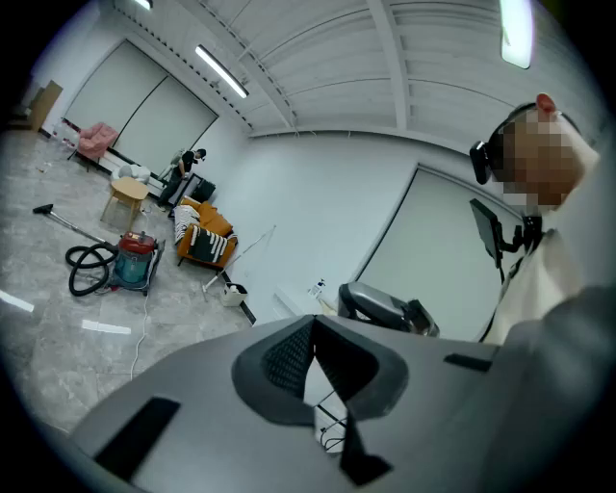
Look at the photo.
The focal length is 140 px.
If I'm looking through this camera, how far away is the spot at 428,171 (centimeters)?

125.1 cm

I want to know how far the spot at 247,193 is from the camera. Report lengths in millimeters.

2329 mm

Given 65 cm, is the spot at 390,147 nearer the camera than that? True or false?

false

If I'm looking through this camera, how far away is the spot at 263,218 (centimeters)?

192.1 cm

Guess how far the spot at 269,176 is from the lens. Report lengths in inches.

86.3 in

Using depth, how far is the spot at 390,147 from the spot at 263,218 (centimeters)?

184.1 cm

